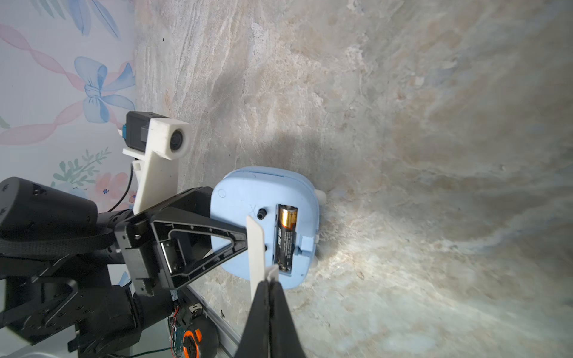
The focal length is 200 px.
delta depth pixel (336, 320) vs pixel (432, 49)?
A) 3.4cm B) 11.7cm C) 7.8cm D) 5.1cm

D

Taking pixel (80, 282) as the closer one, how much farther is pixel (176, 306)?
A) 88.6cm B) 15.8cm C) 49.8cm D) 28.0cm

B

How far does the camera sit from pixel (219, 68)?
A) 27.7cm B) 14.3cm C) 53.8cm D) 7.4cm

A

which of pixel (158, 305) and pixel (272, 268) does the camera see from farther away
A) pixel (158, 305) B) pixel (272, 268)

A

